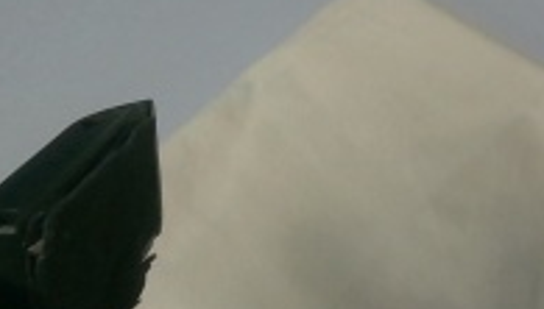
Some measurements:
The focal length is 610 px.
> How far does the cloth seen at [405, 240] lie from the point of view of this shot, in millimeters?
187 millimeters
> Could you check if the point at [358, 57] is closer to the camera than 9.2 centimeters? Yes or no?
No
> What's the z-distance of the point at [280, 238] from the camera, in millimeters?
196 millimeters
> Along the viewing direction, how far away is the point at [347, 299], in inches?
7.1 inches
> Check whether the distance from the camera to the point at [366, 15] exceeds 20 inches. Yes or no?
No
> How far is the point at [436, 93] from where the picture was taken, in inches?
8.4 inches
